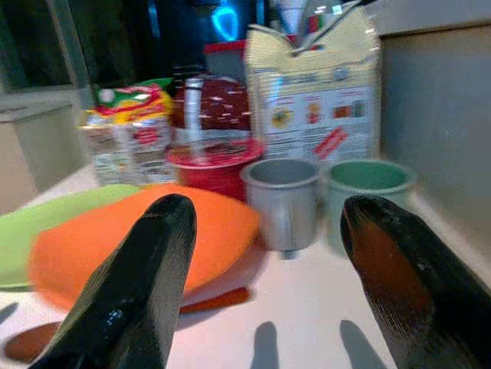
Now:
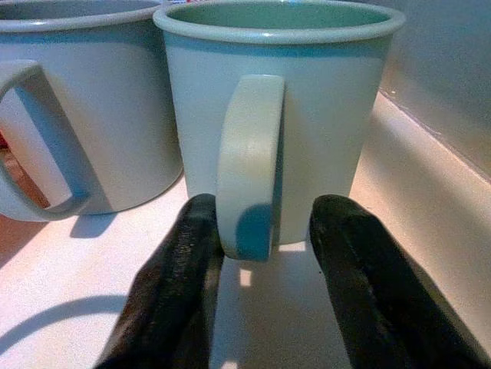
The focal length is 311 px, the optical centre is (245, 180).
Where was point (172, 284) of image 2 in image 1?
on the gripper
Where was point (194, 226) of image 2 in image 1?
on the gripper
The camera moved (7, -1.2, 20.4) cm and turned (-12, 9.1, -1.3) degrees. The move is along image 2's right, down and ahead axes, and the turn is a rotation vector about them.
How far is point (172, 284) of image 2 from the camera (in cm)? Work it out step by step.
Same point in image 1: it moves with the camera, so can't triangulate
Depth ≈ 6.2 cm
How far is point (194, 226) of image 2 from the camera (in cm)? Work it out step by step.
Same point in image 1: it moves with the camera, so can't triangulate
Depth ≈ 7.7 cm
